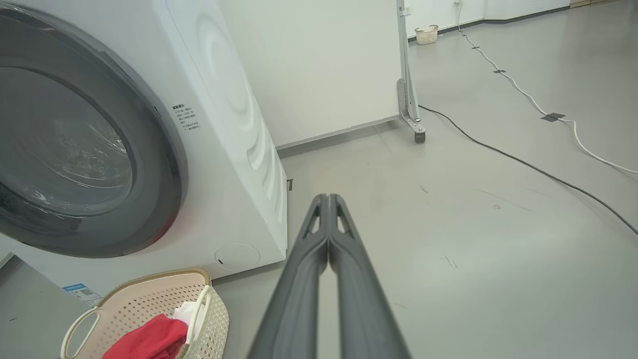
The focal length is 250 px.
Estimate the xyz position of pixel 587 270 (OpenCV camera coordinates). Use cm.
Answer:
(52.7, 14.1, 44.8)

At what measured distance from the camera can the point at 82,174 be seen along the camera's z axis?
19.21 inches

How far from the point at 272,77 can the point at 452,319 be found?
0.924 meters

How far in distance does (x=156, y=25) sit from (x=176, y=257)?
47.3cm

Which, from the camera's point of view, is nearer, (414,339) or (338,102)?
(414,339)

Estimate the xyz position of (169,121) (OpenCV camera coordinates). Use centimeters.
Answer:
(-24.6, -12.8, 40.0)

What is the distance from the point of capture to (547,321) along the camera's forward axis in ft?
1.334

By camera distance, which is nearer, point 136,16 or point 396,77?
point 136,16

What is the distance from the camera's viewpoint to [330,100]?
978mm

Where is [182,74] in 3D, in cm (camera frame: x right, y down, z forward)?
(-21.2, -19.3, 37.4)

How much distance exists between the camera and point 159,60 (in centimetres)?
36.0

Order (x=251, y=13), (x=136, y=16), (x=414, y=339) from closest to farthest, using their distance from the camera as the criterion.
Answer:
(x=136, y=16)
(x=414, y=339)
(x=251, y=13)

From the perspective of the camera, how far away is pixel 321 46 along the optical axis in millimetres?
864

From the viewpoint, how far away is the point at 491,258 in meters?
0.525

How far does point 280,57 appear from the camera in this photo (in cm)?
87.1

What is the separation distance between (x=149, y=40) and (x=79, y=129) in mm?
233

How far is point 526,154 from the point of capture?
0.754 m

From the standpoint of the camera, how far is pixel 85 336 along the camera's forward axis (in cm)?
49.1

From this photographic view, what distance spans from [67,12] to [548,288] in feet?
2.985

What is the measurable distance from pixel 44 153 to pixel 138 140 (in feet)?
0.815

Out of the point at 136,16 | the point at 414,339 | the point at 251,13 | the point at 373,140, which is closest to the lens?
the point at 136,16

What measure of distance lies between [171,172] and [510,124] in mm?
1134

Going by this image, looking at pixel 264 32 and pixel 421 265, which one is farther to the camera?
pixel 264 32
